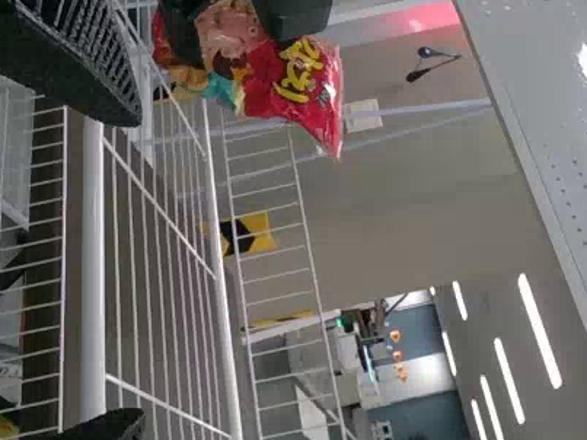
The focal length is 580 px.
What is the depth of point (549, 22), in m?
0.71
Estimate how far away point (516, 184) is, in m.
1.85
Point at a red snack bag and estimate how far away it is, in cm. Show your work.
Location: (293, 82)
Edge pixels: (243, 97), (341, 97)
Size in pixels = 341 − 243 = 98 px
True size ≈ 10.9 cm
Distance = focal length × true size ÷ size in pixels = 580 × 10.9 ÷ 98 = 64.5 cm
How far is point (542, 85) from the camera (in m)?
0.67
